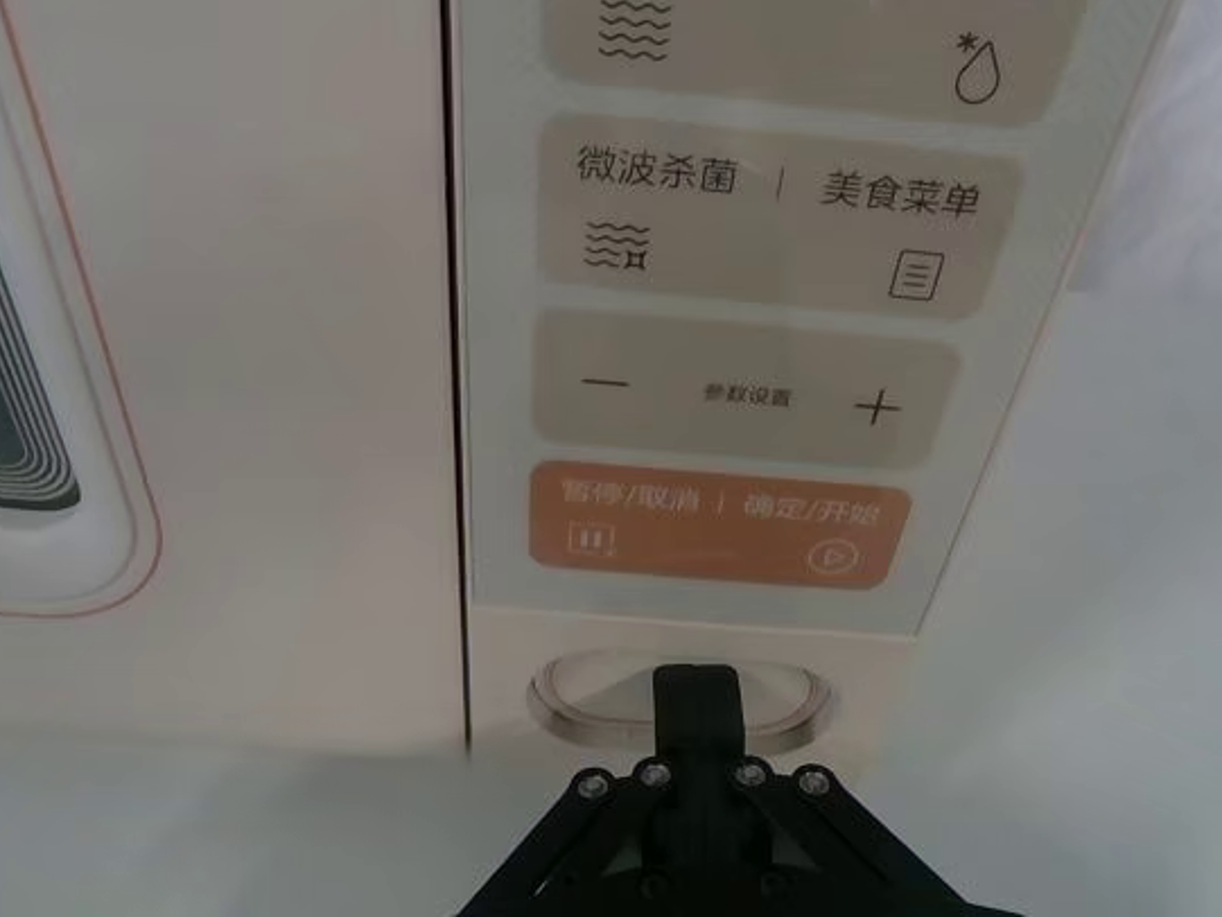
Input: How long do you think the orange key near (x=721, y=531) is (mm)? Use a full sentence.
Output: The longest measurement of the orange key near (x=721, y=531) is around 58 mm.
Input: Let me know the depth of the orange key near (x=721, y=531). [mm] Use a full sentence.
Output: The camera is separated from the orange key near (x=721, y=531) by 139 mm.
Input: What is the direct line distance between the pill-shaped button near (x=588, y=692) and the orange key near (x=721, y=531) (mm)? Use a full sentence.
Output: distance from the pill-shaped button near (x=588, y=692) to the orange key near (x=721, y=531) is roughly 48 mm
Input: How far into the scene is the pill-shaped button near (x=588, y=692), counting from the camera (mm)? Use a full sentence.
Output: The distance between the camera and the pill-shaped button near (x=588, y=692) comes out to 164 mm.
